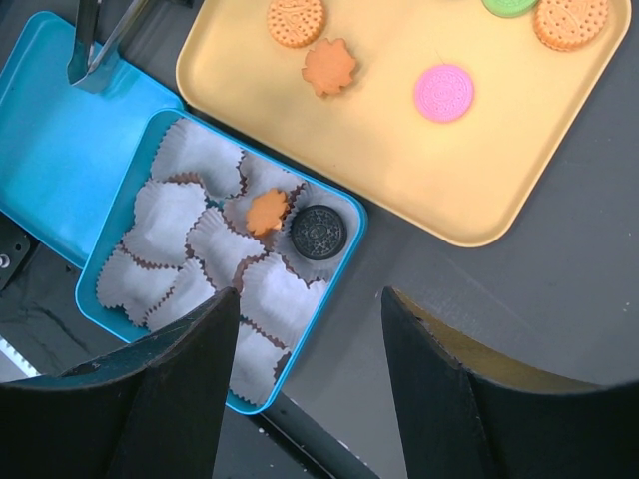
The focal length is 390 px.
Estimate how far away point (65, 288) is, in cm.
38.2
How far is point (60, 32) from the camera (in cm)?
37.0
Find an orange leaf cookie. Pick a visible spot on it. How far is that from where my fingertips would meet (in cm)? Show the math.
Where the fingertips would meet: pixel (309, 296), depth ≈ 14.9 cm
Orange leaf cookie: pixel (329, 64), depth ≈ 31.4 cm
Forward = object depth − fingertip depth = 31.4 − 14.9 = 16.5 cm
Right of the fingertips ≈ 1.2 cm
Down from the fingertips ≈ -16.4 cm
Distance = √(forward² + right² + down²) = √(16.5² + 1.2² + (-16.4)²) = 23.3 cm
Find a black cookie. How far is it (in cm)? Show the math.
Position in the image: (318, 230)
Edge pixels: (305, 208), (330, 258)
Apparent size = √((330 − 305)² + (258 − 208)²) = 56 px
Real size ≈ 4.6 cm
Distance from the camera = focal length × real size / apparent size = 390 × 4.6 / 56 = 32.0 cm
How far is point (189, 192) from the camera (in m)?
0.337
